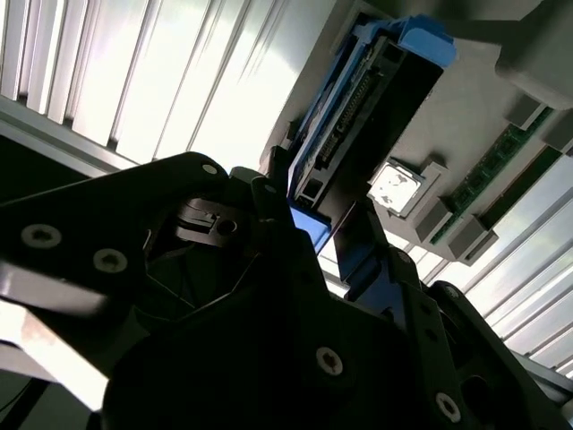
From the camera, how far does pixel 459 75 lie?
0.822 ft

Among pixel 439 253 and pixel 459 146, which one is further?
pixel 439 253

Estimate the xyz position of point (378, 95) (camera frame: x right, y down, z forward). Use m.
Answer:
(0.032, -0.041, 0.122)

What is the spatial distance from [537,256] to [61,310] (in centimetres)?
38.2

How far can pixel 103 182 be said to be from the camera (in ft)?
0.28

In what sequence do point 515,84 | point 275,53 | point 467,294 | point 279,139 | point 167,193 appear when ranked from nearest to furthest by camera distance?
point 167,193, point 515,84, point 275,53, point 279,139, point 467,294

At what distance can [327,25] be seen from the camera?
9.68 inches

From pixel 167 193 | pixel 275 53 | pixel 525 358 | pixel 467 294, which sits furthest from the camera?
pixel 525 358

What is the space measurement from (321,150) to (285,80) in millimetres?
156

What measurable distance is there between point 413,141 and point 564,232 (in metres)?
0.17

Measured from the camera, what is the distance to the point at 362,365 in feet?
0.25

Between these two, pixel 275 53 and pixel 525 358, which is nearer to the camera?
pixel 275 53

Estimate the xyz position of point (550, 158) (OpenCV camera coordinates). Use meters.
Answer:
(0.201, -0.042, 0.265)

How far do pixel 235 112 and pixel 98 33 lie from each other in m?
0.12

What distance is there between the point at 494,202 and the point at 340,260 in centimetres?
21.9

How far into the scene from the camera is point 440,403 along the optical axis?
6.7 cm

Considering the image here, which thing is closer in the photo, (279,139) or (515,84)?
(515,84)

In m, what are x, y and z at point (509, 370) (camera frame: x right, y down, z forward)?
(0.058, 0.041, 0.091)

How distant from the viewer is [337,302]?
89 millimetres

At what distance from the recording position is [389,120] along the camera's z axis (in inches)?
4.92

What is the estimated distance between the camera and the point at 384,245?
12.7 cm

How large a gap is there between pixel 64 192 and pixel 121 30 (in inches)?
9.33

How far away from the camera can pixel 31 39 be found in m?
0.27
